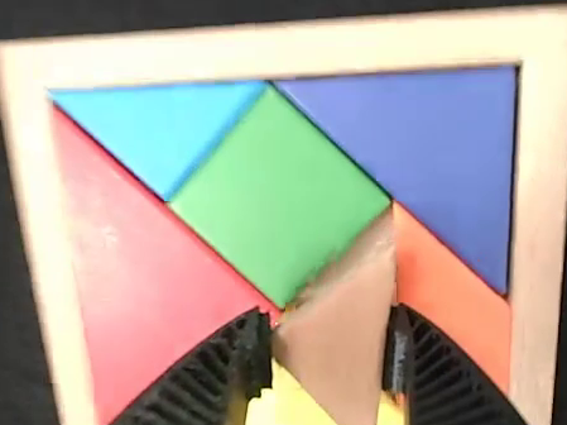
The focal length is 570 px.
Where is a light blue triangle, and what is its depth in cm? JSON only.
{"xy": [161, 129], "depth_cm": 12.9}
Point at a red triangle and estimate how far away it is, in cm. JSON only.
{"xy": [157, 290], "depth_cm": 14.0}
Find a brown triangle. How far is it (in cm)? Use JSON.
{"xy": [328, 340], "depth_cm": 12.3}
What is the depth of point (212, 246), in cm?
13.5
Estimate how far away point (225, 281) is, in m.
0.137
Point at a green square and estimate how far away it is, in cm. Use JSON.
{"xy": [278, 199], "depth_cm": 13.0}
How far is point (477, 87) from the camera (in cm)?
12.0
